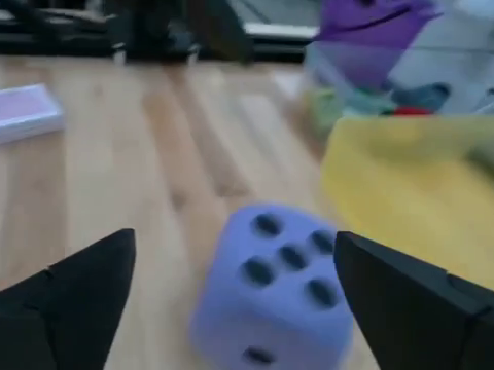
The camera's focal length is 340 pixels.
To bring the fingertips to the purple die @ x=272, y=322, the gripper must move 0.8in to the right, 2.3in down and 1.1in forward.
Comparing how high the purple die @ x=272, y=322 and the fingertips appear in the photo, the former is lower.
